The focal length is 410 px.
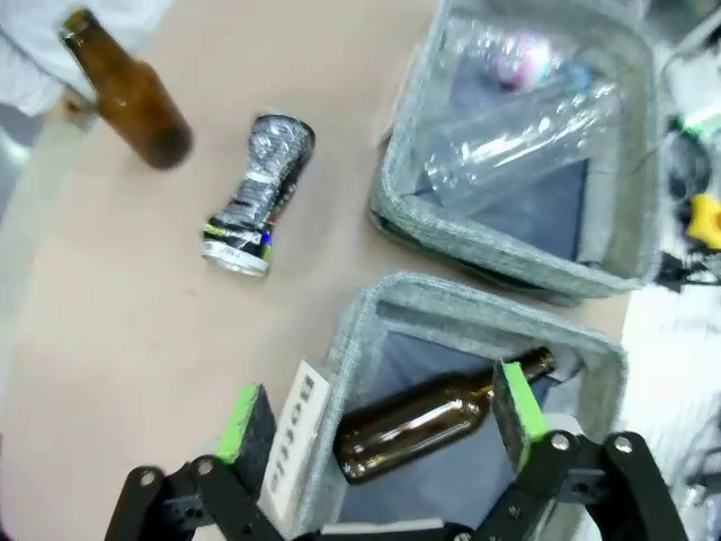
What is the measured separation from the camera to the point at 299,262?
34.6cm

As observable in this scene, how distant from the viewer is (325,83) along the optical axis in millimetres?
372

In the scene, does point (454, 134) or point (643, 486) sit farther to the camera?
point (454, 134)

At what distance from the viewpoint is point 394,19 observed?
39.1cm

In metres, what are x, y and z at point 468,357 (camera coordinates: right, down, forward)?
(0.093, 0.070, 0.340)

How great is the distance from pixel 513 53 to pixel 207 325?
0.385 meters

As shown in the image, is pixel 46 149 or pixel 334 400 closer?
pixel 334 400

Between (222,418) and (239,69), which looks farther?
(239,69)

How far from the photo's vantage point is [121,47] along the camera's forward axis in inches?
8.28

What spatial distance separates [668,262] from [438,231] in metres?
0.502

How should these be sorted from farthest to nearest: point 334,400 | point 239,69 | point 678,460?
point 678,460, point 239,69, point 334,400

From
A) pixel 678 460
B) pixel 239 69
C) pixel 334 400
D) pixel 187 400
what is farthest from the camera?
pixel 678 460

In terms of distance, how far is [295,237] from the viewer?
348 millimetres

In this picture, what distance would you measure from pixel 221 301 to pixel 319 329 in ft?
0.288

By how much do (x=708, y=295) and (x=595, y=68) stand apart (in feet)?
1.481

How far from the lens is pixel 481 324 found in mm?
319

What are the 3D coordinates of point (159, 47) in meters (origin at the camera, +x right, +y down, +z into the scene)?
(-0.225, -0.256, 0.369)

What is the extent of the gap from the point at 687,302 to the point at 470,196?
1.565 ft

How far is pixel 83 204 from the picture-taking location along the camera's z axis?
340 mm

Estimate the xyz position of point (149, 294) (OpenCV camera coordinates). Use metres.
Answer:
(-0.189, 0.016, 0.333)

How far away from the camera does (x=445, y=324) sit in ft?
1.079

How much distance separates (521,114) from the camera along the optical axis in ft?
1.151

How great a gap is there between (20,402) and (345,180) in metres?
0.407
